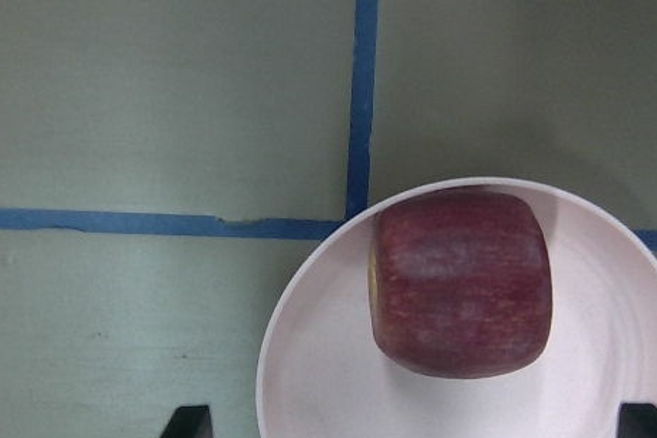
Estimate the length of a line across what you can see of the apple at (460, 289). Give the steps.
Actual size ~ 7.3 cm
Endpoints: (456, 188), (464, 379)
Size in the image = sqrt((464 - 456)**2 + (379 - 188)**2) = 191 px
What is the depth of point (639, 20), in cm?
29.1
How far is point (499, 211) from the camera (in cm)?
24.6
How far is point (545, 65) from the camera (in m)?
0.293
